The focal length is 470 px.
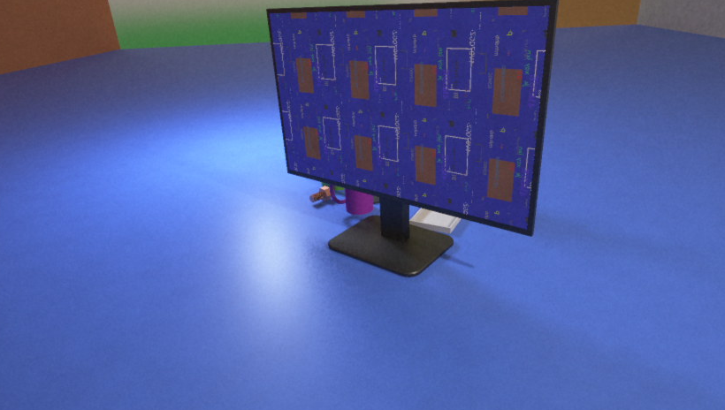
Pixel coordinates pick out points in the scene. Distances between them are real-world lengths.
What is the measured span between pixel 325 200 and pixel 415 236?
0.303m

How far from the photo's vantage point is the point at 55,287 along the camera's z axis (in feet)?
2.900

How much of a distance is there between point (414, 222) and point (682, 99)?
1.584 metres

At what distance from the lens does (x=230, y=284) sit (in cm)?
85.9

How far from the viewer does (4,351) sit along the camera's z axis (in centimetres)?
72.7

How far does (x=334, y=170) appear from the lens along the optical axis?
97.8 cm

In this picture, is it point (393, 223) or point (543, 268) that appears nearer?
point (543, 268)

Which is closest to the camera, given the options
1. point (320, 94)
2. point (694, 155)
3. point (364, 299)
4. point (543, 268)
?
point (364, 299)

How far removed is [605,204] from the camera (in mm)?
1075

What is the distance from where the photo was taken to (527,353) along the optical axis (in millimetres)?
658

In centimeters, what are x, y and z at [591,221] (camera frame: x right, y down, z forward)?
(49.3, 3.5, 100.4)

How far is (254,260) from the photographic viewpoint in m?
0.935

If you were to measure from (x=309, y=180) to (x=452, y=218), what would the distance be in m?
0.455

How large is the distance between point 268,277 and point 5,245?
2.150 feet

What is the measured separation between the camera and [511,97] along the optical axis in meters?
0.687

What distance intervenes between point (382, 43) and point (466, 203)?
0.308 m

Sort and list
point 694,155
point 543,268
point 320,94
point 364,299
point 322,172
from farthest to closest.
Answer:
1. point 694,155
2. point 322,172
3. point 320,94
4. point 543,268
5. point 364,299

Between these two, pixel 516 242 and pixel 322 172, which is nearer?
pixel 516 242

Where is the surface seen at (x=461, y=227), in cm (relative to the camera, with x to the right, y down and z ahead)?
(21.4, 4.9, 101.2)

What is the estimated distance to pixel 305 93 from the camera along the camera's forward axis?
94.9 centimetres

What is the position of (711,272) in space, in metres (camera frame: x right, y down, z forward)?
(0.607, 0.118, 0.810)

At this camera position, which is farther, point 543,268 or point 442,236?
point 442,236

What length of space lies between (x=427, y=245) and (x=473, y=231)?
12.7cm
